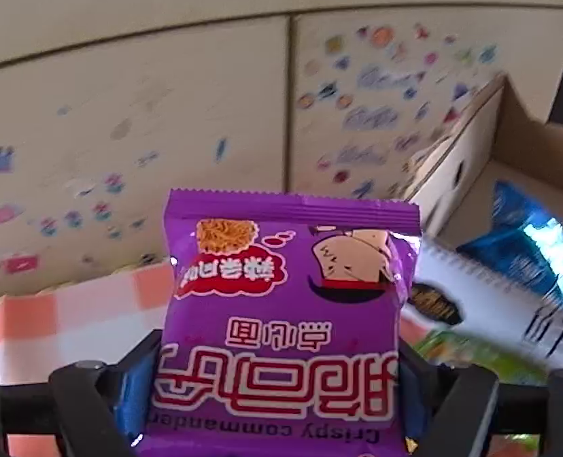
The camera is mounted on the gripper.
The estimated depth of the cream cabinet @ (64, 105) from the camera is 25.1 centimeters.
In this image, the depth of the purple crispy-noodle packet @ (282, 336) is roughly 12.7 centimeters.
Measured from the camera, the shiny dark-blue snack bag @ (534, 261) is 24.4 centimeters away.
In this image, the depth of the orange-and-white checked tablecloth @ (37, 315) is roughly 29.6 centimeters.
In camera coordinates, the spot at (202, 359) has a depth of 12.3 centimeters.
